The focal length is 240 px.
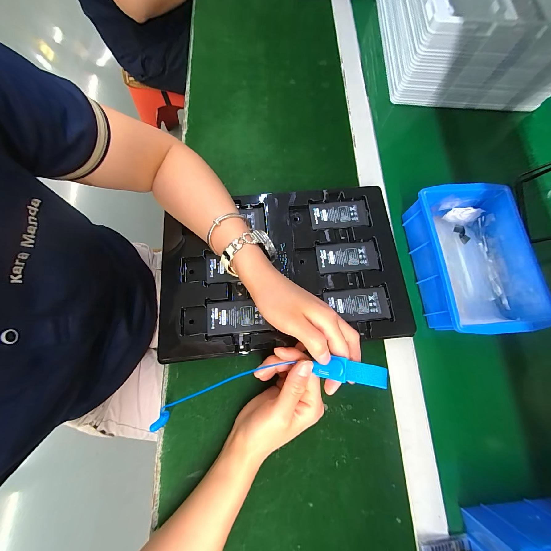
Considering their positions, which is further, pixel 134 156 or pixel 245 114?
pixel 245 114

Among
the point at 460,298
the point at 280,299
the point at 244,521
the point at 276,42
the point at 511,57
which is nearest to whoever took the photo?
the point at 280,299

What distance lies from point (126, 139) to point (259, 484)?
431mm

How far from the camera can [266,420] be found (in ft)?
0.757

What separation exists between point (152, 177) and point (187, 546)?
0.384m

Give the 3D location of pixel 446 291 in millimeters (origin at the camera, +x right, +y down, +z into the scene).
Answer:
(217, 21, 305)

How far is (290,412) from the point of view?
0.749ft

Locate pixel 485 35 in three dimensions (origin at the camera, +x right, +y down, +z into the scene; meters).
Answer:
(0.310, -0.355, 0.357)

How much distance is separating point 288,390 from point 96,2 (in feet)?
3.223

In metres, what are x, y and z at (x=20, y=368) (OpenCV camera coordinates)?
(-0.216, 0.078, 0.204)

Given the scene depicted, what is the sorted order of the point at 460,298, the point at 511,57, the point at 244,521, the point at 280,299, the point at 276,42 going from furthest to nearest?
the point at 276,42, the point at 511,57, the point at 460,298, the point at 244,521, the point at 280,299

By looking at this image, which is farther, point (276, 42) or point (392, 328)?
point (276, 42)

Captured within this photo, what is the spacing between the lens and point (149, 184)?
0.299 metres

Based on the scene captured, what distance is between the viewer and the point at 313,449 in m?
0.301

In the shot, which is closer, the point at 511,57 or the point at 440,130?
the point at 511,57

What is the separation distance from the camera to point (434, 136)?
55.6cm

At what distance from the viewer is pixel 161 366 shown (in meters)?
0.442

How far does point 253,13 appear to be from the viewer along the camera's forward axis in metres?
0.515

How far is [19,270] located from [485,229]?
0.573 metres

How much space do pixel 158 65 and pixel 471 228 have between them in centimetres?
89.9

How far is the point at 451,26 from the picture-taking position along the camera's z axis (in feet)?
1.150

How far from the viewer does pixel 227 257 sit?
27.1cm

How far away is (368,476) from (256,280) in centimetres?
27.8
